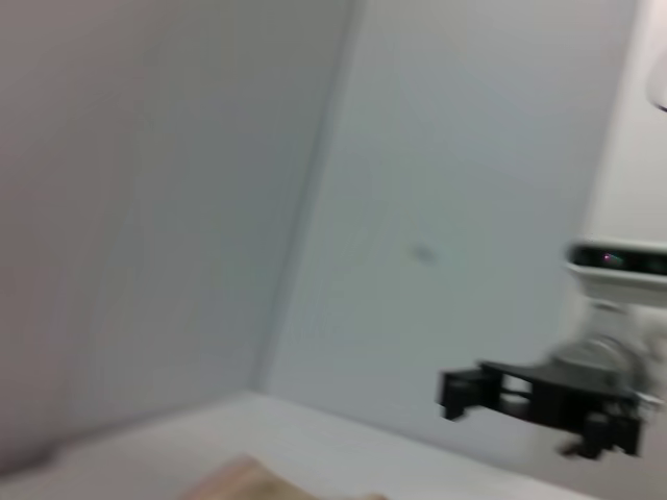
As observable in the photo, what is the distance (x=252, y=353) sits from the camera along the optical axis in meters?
0.92

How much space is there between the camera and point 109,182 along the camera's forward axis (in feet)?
1.93

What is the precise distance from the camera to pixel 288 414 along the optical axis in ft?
2.88

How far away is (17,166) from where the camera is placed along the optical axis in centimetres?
49.3

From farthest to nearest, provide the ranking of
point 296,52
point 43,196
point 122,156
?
point 296,52 > point 122,156 > point 43,196

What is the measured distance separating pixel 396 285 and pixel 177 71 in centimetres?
43.7

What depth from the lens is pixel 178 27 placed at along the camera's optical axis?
24.74 inches

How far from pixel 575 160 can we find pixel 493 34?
21.6cm

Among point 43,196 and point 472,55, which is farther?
point 472,55

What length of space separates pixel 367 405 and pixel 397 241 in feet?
0.79

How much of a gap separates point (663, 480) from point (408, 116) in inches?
23.44

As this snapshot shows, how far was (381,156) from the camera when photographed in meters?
0.94

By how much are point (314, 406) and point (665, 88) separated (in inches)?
26.85

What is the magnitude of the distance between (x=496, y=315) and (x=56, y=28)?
630 millimetres

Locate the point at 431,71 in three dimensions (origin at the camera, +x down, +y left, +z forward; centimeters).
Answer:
(-26.5, -15.3, 92.8)

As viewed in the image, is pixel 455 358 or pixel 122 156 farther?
pixel 455 358

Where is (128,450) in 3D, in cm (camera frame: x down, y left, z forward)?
(19.5, 19.5, 63.2)

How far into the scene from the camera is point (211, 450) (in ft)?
2.23

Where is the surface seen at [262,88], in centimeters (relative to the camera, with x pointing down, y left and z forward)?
(-20.6, 8.0, 79.4)

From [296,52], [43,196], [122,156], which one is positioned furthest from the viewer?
[296,52]

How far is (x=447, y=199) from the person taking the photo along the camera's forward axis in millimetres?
903

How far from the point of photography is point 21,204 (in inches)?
19.83

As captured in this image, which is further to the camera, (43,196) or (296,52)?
(296,52)
